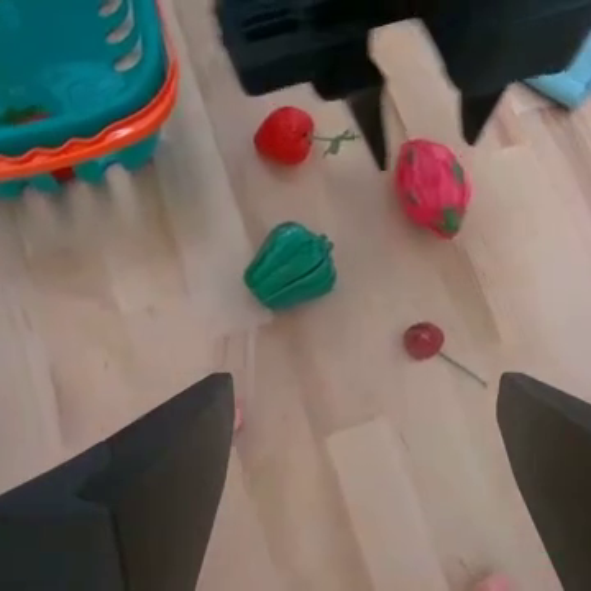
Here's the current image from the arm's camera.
Q1. Planning a pinch grasp: is the pepper located at [289, 276] narrower than the 3 cm finger gap?
A1. no

Q2. Find the depth of the pepper located at [289, 276]. Use cm. Tell me briefly.
A2. Around 31.6 cm.

